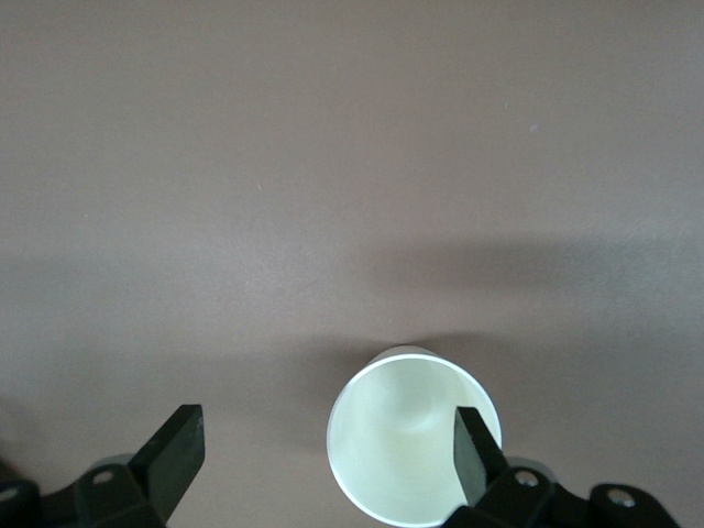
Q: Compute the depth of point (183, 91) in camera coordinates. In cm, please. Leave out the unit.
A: 28.3
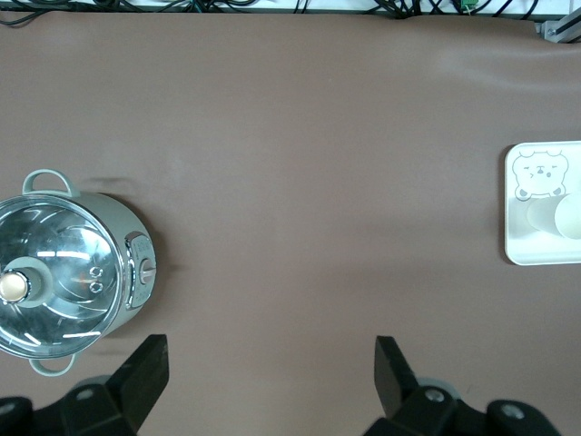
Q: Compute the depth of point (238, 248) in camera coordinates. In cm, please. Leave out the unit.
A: 64.0
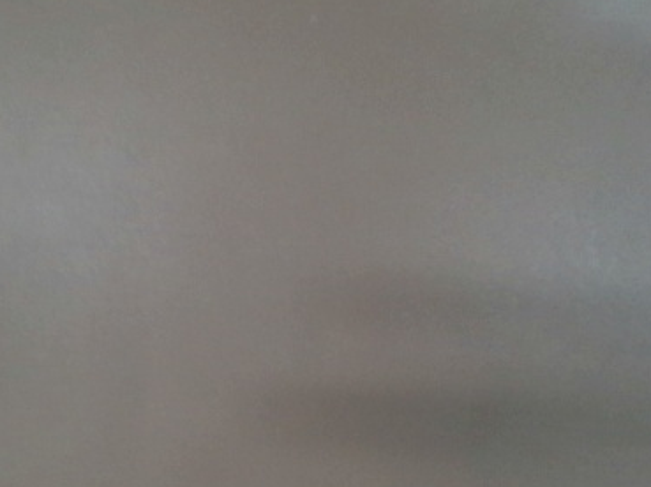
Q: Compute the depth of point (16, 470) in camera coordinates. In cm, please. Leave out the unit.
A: 46.2
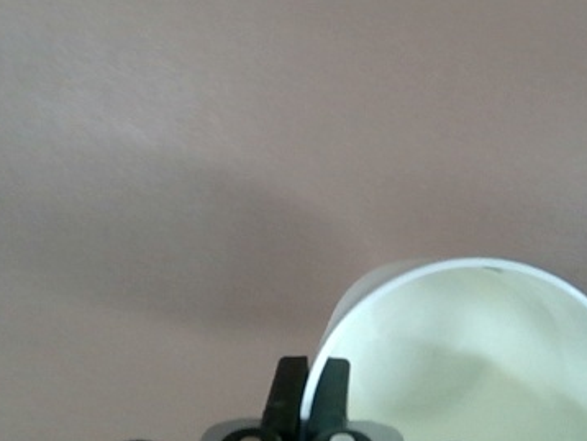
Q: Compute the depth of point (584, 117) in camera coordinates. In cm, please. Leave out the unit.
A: 28.6
